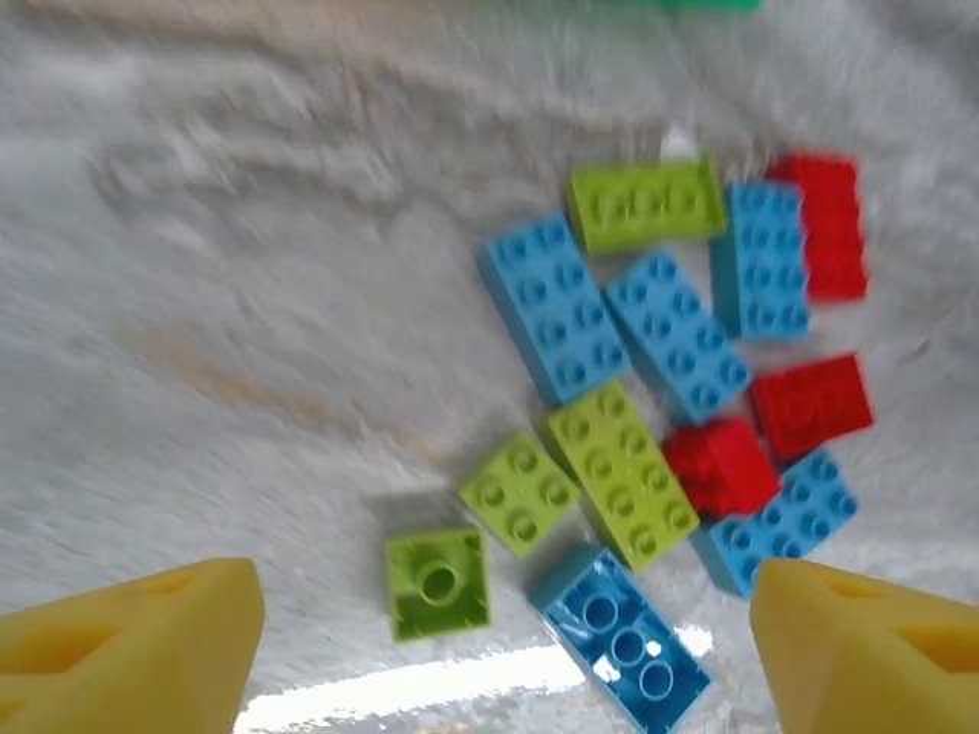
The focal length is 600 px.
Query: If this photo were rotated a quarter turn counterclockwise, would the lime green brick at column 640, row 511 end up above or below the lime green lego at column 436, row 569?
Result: above
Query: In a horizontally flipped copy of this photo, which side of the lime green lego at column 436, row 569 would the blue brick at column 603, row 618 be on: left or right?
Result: left
